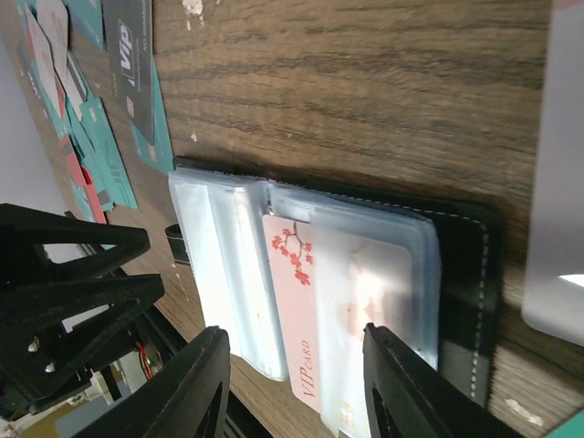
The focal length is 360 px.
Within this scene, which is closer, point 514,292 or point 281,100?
point 514,292

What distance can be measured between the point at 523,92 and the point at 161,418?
8.5 cm

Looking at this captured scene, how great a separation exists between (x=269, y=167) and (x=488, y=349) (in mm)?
90

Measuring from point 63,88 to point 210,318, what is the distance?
26.3 centimetres

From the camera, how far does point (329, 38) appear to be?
0.307 feet

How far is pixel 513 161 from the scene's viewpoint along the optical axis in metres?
0.072

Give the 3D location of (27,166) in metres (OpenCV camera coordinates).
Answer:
(-0.430, -0.086, 0.577)

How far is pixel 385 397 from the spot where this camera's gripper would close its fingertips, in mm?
26

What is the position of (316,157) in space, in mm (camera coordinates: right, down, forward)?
(8, -20, 113)

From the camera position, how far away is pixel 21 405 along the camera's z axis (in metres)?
0.174

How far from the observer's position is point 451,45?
7.3 cm

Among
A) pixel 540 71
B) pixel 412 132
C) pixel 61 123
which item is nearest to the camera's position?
pixel 540 71

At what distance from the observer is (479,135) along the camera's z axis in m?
0.075

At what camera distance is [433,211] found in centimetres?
8.8

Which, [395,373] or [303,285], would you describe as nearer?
[395,373]

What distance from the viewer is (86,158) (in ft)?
1.132

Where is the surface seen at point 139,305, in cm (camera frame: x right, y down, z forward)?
(-8.2, 4.7, 19.3)

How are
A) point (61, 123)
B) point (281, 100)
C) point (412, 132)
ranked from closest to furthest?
point (412, 132) → point (281, 100) → point (61, 123)

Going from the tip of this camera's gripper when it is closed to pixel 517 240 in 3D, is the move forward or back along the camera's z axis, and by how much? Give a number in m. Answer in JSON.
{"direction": "back", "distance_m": 0.018}

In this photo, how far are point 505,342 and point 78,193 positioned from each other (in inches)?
19.10

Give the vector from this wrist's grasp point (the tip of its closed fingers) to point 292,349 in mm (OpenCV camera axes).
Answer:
(-1, 18, 46)

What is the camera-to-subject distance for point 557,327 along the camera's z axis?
0.252ft

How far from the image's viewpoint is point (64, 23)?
24.7 centimetres

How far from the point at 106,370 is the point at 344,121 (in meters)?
1.452

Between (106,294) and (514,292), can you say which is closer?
(514,292)

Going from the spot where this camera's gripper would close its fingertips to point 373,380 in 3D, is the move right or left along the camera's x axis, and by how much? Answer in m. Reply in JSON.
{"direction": "right", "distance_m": 0.019}
